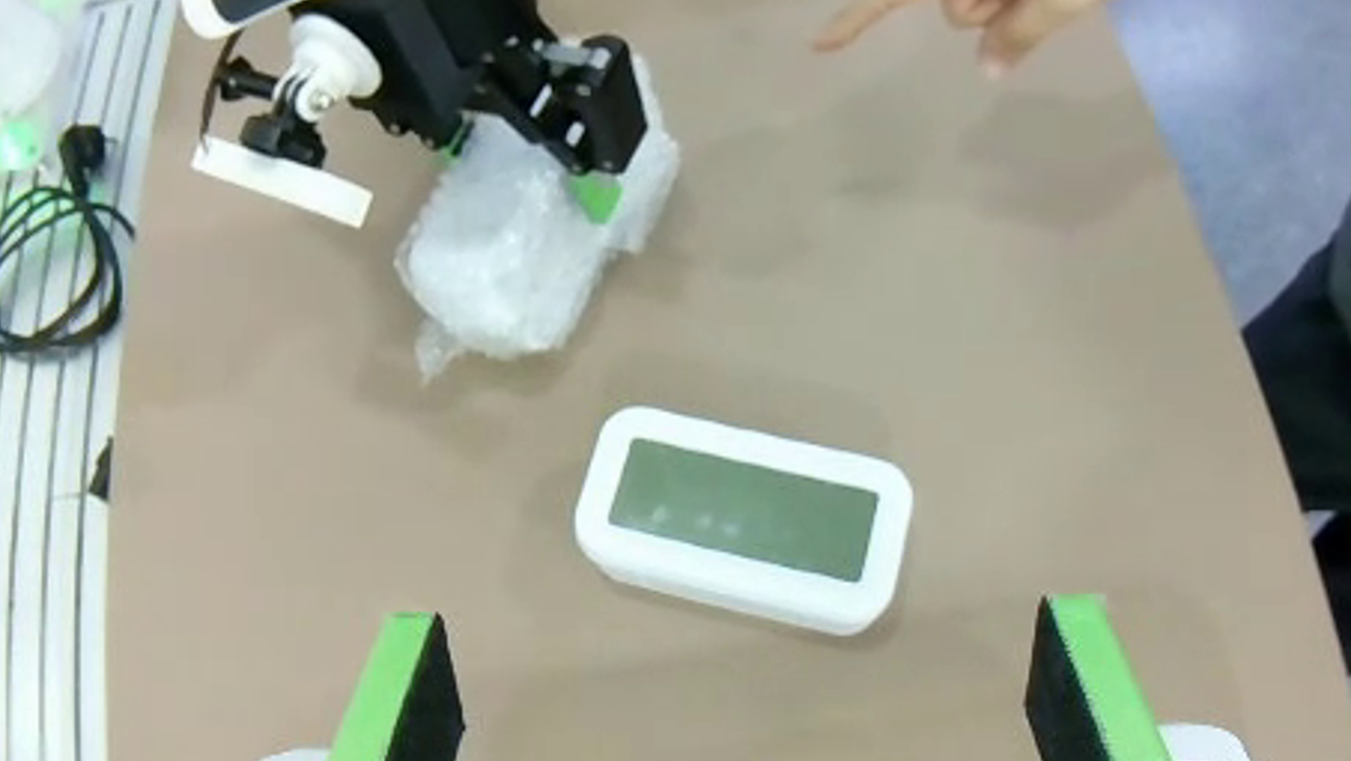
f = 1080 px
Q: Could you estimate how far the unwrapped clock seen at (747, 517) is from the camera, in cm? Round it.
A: 44 centimetres
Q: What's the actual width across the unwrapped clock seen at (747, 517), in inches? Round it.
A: 3 inches
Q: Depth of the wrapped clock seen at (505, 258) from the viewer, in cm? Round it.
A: 47 centimetres
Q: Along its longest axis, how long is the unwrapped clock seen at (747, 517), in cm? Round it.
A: 14 centimetres
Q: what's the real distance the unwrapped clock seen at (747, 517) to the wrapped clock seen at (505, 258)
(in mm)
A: 153 millimetres
